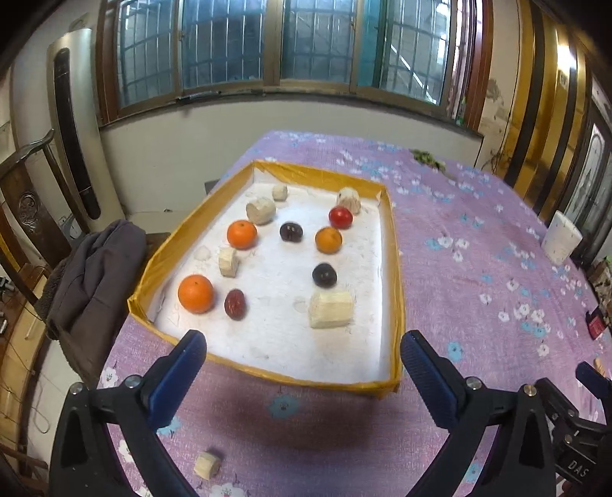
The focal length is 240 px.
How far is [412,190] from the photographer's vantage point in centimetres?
43.3

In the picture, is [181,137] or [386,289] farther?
[181,137]

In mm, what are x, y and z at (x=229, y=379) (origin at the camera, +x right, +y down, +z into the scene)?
(-59, 95, 169)

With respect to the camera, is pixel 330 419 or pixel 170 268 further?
pixel 170 268

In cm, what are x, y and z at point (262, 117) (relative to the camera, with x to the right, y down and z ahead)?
(-23.0, -84.1, 115.2)

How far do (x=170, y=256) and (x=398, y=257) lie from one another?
0.234 metres

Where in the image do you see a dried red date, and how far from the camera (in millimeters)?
(234,303), 199 millimeters

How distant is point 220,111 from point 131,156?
31.67 inches

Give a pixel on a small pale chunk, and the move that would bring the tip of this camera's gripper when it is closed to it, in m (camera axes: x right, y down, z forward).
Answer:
[228, 262], offset (-0.072, -0.036, 0.091)

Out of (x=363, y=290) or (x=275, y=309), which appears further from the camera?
(x=363, y=290)

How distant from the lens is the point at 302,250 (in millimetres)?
279

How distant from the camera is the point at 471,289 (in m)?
0.249

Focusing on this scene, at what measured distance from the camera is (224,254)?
0.735 feet

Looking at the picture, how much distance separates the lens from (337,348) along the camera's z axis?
0.194m

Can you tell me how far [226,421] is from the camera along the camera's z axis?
144 millimetres

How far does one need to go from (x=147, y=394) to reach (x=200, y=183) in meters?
1.677

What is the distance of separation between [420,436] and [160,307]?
10.32 inches

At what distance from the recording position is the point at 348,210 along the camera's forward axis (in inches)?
12.15

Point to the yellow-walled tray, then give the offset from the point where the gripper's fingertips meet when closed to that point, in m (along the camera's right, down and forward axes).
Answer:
[389,244], offset (0.104, -0.056, 0.133)

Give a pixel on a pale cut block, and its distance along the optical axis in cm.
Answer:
(330,309), 19.2 cm

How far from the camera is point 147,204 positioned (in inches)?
62.80
